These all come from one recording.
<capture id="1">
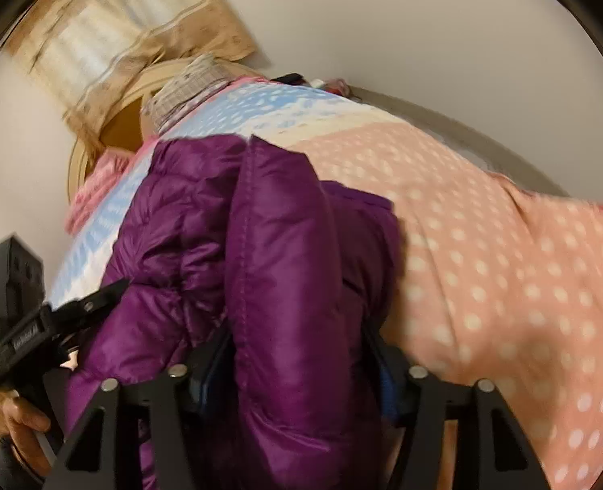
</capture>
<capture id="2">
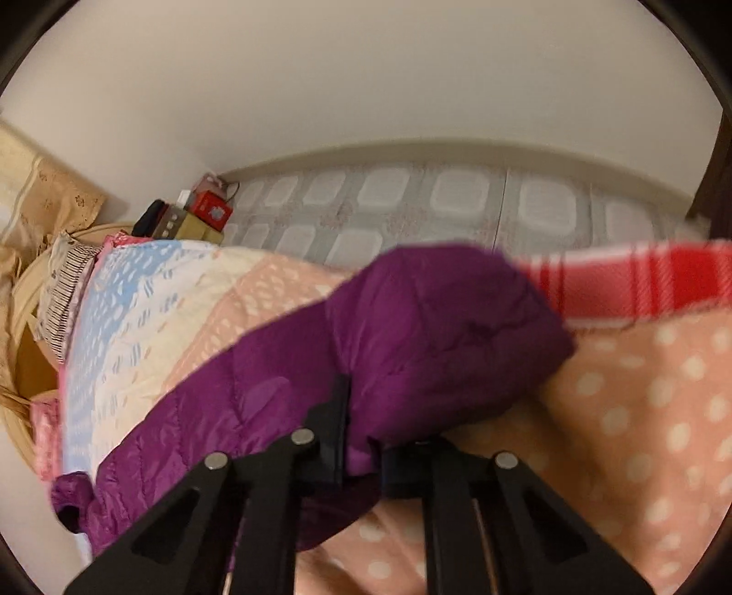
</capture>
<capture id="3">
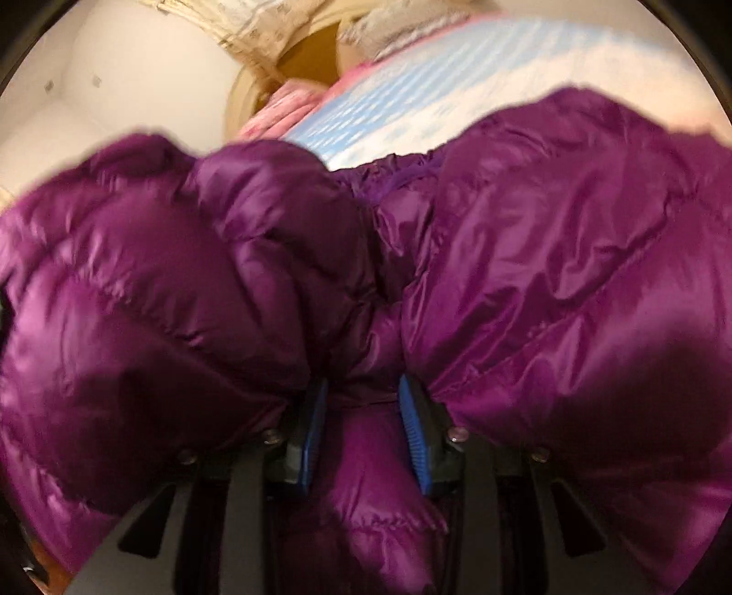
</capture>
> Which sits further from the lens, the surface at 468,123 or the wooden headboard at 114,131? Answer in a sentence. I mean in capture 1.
Depth comparison of the wooden headboard at 114,131 and the surface at 468,123: the farther is the wooden headboard at 114,131.
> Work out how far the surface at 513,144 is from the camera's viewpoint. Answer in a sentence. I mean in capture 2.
The estimated depth of the surface at 513,144 from the camera is 62.5 cm.
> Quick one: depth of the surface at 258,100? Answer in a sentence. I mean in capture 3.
The camera sees the surface at 258,100 at a depth of 128.6 cm.
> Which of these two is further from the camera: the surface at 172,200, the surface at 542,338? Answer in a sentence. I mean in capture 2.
Between the surface at 542,338 and the surface at 172,200, the one that lies farther from the camera is the surface at 172,200.
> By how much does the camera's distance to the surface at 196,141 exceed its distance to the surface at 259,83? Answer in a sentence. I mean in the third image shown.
Taking the surface at 259,83 as the reference, the surface at 196,141 is farther away by 33.2 cm.
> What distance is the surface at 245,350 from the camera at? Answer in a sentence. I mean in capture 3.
From the look of it, the surface at 245,350 is 7.6 cm from the camera.
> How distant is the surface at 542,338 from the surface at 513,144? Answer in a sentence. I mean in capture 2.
The straight-line distance between the surface at 513,144 and the surface at 542,338 is 84.1 cm.
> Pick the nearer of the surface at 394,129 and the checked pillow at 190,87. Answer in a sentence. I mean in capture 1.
Looking at the surface at 394,129 and the checked pillow at 190,87, what sits nearer the lens is the surface at 394,129.
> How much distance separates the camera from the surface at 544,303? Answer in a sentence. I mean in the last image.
The surface at 544,303 lies at roughly 7.1 cm from the camera.
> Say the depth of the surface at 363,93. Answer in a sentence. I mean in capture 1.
Seen from the camera, the surface at 363,93 lies at a depth of 157.7 cm.
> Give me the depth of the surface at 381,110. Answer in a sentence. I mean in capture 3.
The surface at 381,110 appears at a camera distance of 40.1 cm.
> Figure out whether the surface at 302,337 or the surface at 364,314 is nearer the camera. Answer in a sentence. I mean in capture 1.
Of the surface at 364,314 and the surface at 302,337, the lower depth value goes to the surface at 302,337.
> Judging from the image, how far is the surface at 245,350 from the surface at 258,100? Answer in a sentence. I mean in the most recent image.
The distance of the surface at 245,350 from the surface at 258,100 is about 188.4 cm.
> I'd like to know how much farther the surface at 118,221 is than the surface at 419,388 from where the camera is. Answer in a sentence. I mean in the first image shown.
Measured from the camera, the surface at 118,221 sits behind the surface at 419,388 by 43.7 cm.
